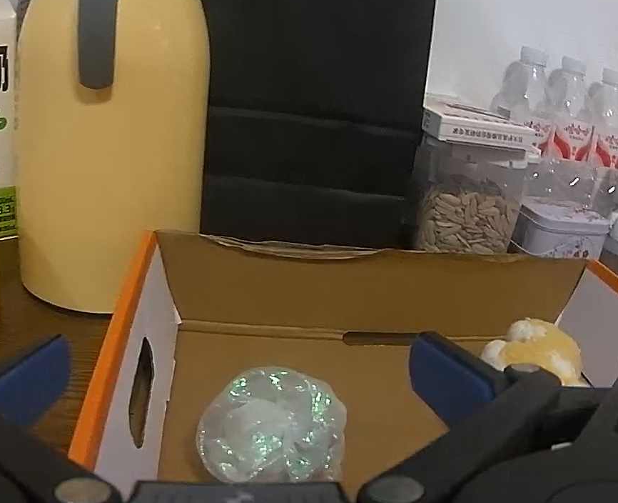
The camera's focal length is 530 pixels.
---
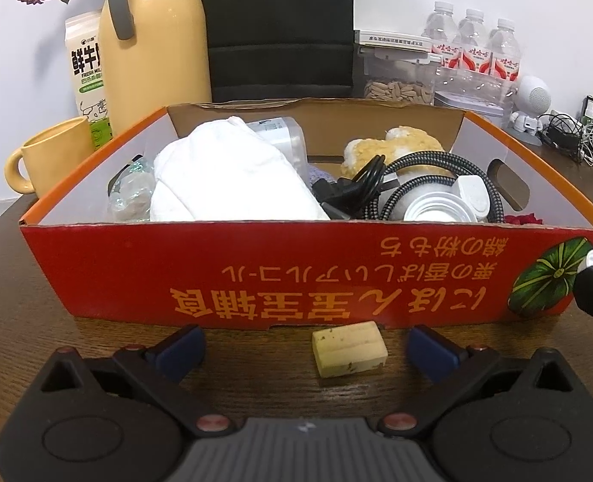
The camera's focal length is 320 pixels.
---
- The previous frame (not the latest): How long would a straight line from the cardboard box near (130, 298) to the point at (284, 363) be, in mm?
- 125 mm
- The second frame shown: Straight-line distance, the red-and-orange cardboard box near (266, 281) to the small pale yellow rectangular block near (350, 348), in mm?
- 49 mm
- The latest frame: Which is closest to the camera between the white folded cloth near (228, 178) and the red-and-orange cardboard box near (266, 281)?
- the red-and-orange cardboard box
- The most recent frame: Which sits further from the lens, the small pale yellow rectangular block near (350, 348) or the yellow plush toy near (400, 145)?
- the yellow plush toy
